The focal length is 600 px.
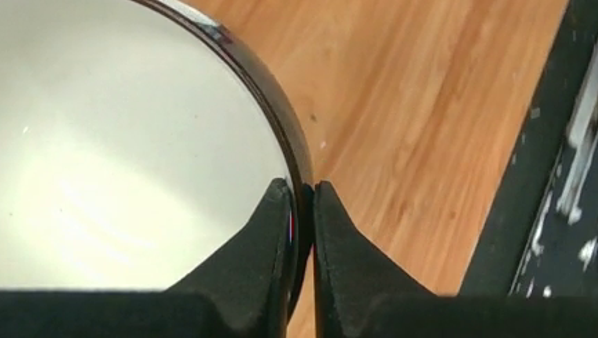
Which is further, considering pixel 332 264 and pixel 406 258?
pixel 406 258

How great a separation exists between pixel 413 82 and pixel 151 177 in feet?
1.167

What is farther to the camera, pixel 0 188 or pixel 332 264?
pixel 0 188

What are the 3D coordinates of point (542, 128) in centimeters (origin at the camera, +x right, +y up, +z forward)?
(18.9, 3.2, 46.1)

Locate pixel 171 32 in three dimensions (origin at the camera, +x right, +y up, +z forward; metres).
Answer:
(-0.031, 0.033, 0.143)

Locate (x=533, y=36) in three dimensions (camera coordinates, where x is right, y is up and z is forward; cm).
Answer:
(19.5, 11.0, 48.5)

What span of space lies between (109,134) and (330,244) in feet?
0.296

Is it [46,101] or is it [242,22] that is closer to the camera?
[46,101]

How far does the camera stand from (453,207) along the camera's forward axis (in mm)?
451

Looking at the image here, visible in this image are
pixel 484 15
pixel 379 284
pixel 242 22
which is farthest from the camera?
pixel 242 22

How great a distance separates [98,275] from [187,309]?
148 millimetres

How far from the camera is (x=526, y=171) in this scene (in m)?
0.452

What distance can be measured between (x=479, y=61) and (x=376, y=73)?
8.6 cm

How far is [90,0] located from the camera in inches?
5.35

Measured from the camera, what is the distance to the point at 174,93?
6.11 inches

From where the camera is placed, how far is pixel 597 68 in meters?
0.468

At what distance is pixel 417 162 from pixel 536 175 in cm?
8.9

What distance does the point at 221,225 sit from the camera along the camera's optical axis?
0.166 m

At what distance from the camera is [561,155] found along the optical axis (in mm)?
452

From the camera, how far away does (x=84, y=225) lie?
173 mm

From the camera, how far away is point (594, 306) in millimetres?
35

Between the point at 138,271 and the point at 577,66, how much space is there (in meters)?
0.421

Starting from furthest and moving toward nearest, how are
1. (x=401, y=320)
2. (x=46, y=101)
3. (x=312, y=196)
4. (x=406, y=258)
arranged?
(x=406, y=258)
(x=46, y=101)
(x=312, y=196)
(x=401, y=320)
